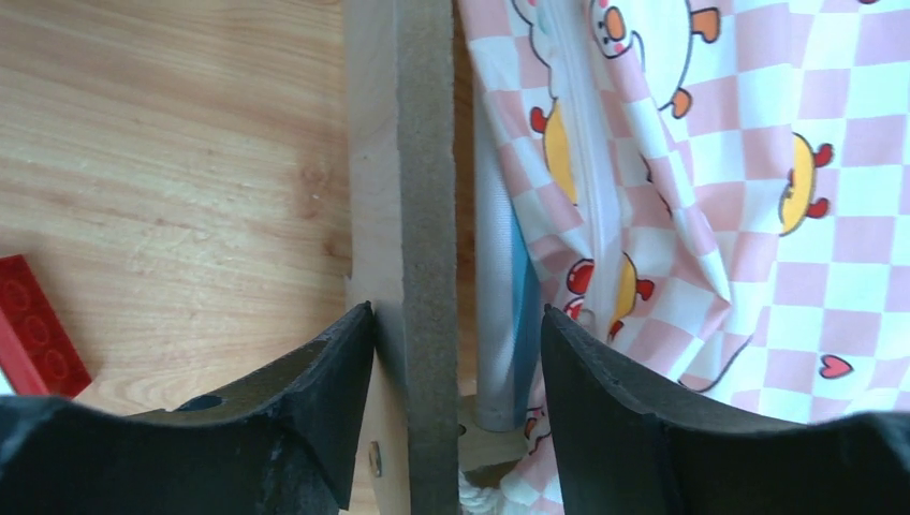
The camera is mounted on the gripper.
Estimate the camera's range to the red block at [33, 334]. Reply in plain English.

From the lens, the red block at [33, 334] is about 186mm away.

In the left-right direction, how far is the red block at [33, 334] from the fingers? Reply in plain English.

The lateral shift required before the jaws line up with the red block at [33, 334] is 173mm left.

